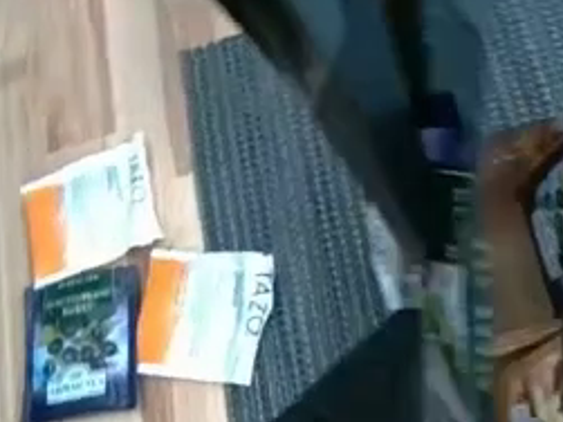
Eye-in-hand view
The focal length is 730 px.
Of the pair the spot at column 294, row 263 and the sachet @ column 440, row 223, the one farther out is the spot at column 294, row 263.
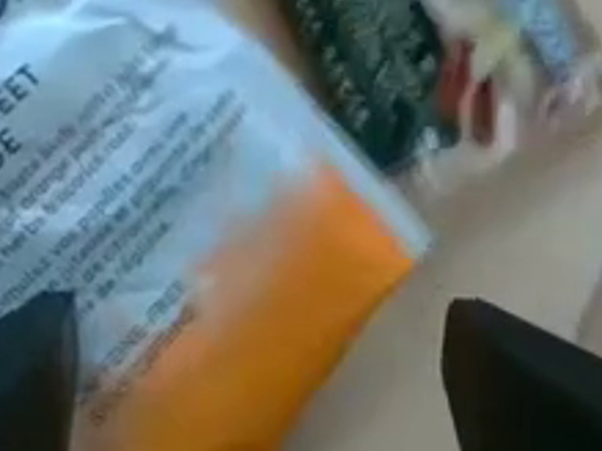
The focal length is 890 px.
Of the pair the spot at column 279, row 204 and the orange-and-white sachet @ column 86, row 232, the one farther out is the spot at column 279, row 204.
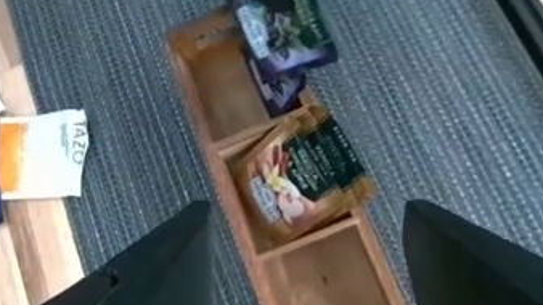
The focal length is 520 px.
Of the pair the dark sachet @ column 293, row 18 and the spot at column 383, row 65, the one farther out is the spot at column 383, row 65.
